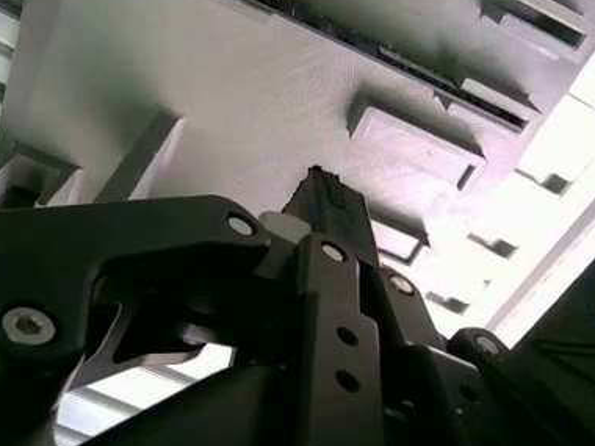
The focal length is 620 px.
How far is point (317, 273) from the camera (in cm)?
11.3
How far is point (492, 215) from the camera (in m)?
0.293
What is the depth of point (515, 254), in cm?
30.4
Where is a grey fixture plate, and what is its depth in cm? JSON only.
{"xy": [129, 38], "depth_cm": 25.4}
